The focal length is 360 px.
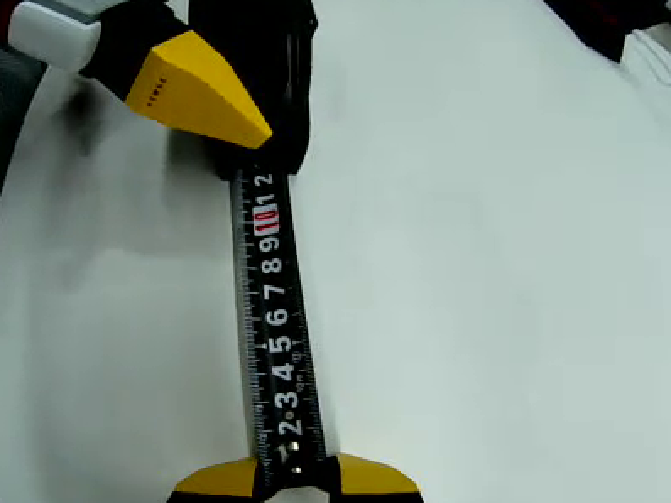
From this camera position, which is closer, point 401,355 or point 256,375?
point 256,375

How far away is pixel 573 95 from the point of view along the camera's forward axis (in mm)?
233

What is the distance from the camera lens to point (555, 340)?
0.152 m

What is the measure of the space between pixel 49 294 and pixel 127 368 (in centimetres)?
5.7

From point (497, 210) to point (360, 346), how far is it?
0.102 metres

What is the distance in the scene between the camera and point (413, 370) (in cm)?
13.9

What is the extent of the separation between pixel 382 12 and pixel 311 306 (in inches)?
8.98

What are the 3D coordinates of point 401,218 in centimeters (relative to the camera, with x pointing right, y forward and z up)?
(3.0, 16.3, 1.5)

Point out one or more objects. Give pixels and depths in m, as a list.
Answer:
- numbered blade (278,333): 0.115 m
- case (264,14): 0.105 m

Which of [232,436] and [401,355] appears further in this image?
[401,355]

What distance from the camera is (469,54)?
22.2 cm

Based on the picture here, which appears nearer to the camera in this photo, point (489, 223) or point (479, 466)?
point (479, 466)

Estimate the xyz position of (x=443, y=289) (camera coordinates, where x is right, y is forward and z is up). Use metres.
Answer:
(0.048, 0.153, -0.016)

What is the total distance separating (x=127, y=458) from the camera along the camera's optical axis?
10.9cm

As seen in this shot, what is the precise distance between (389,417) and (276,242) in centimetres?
8.2

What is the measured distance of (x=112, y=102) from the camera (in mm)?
172

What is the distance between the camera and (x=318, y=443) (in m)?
0.104

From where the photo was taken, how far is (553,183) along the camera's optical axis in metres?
0.189
